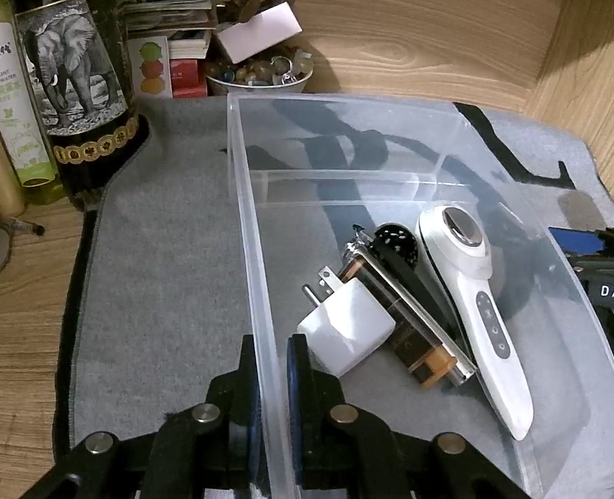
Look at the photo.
### Distance of the black tube near x=395, y=246 from the lens?
[A] 7.8 inches
[B] 24.1 inches
[C] 13.7 inches
[A]

### checking depth order, the brown case near x=411, y=329 or the bin near x=254, y=256 nearer the camera?
[A] the bin
[B] the brown case
[A]

### For the wine bottle near x=73, y=51 and pixel x=517, y=194, which is farther from the camera?
[A] pixel x=517, y=194
[B] the wine bottle near x=73, y=51
[A]

### If you measured from the camera, would pixel x=447, y=17 or the white plug near x=347, y=325 be closer?
[A] pixel x=447, y=17
[B] the white plug near x=347, y=325
[B]

### Depth estimate for pixel x=34, y=116, please.
[A] 6.8 inches
[B] 9.7 inches
[A]

### How far does the white massager near x=480, y=289 lie from the point of view of this shot?
[A] 7.3 inches
[B] 22.5 inches
[C] 12.8 inches
[A]

### From where the camera stands, is pixel x=126, y=57 or pixel x=87, y=180 closer?
[A] pixel x=87, y=180
[B] pixel x=126, y=57
[B]

